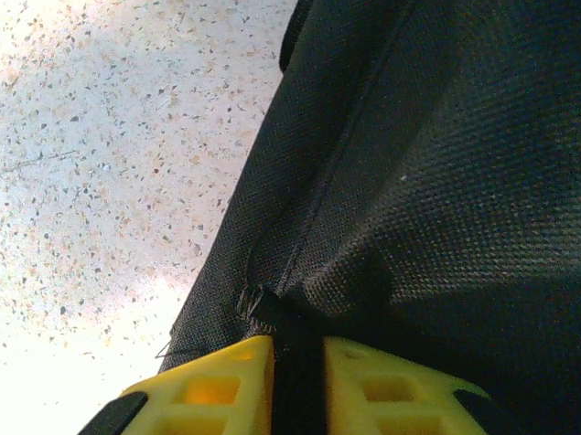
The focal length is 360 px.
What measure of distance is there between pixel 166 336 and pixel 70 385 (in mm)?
59

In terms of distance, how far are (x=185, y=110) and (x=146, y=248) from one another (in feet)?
0.223

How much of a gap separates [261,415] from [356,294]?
35mm

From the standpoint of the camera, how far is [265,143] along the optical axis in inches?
4.21

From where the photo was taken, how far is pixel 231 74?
0.541ft

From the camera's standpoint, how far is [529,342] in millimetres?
73

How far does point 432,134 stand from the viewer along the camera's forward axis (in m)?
0.074

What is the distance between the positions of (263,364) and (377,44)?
0.280 ft

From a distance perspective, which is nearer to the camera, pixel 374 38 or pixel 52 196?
pixel 374 38

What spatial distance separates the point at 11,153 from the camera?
7.42 inches

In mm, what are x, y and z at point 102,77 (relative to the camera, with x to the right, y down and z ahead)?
(-94, -70, 179)

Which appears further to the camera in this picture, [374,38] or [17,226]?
[17,226]

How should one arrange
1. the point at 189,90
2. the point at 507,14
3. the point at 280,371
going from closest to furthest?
the point at 507,14
the point at 280,371
the point at 189,90

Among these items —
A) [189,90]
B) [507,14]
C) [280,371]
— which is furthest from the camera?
[189,90]

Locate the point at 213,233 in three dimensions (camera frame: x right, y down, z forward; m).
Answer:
(-0.035, 0.007, 0.164)

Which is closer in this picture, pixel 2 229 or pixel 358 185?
pixel 358 185

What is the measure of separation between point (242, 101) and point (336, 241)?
0.317 feet

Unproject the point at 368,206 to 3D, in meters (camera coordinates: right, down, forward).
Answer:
(0.019, -0.003, 0.088)

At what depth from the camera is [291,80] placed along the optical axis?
0.340 feet

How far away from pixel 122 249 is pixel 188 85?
0.085m

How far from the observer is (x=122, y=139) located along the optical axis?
0.575 ft

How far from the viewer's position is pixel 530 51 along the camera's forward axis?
0.208 ft

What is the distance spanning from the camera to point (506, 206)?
0.068 m
